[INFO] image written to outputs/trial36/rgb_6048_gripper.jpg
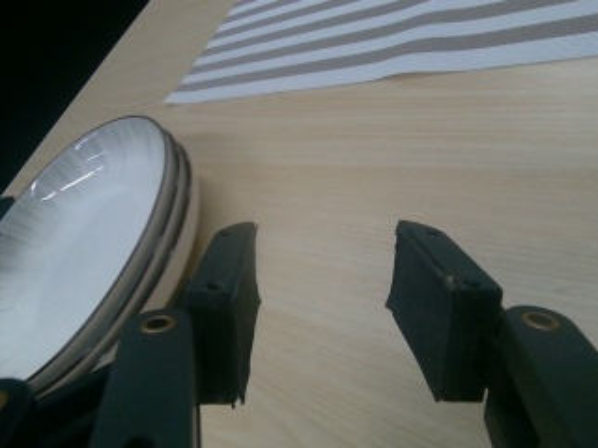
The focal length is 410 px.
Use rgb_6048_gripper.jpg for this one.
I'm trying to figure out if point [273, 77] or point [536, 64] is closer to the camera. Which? Point [536, 64].
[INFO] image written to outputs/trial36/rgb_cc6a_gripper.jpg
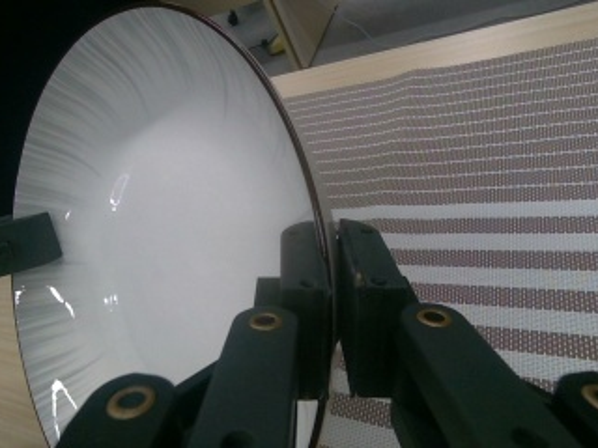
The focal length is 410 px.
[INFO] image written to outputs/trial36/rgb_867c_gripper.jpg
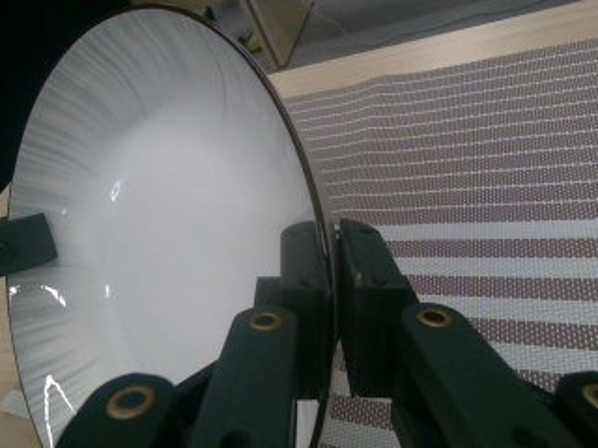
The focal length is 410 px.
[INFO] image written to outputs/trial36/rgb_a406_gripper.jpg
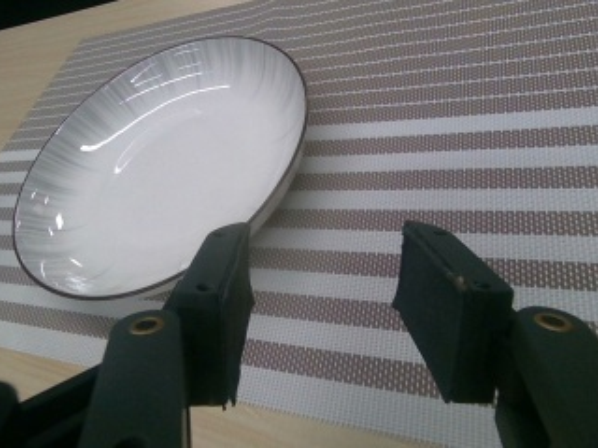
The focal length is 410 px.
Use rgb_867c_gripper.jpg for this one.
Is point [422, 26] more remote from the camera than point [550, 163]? Yes.
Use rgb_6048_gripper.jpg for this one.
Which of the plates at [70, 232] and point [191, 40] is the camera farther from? Point [191, 40].
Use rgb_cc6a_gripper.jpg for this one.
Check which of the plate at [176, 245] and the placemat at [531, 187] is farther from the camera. The placemat.
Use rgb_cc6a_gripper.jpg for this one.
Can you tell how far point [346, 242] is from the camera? 9.5 cm.
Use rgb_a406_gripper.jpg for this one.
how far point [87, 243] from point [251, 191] 10.4 cm.
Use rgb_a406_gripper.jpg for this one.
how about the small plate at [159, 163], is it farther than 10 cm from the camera Yes.
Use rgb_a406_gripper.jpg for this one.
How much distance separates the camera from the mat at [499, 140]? 19.6 cm.
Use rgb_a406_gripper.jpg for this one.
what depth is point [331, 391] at 16.0 cm.
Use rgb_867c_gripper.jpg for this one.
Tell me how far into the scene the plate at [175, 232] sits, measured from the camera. 18.5 cm.
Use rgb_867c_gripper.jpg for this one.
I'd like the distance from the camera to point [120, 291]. 20.1 cm.
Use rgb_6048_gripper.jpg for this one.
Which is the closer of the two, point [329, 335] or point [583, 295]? Point [583, 295].
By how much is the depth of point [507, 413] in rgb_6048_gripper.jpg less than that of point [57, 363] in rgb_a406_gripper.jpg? 14.5 cm.
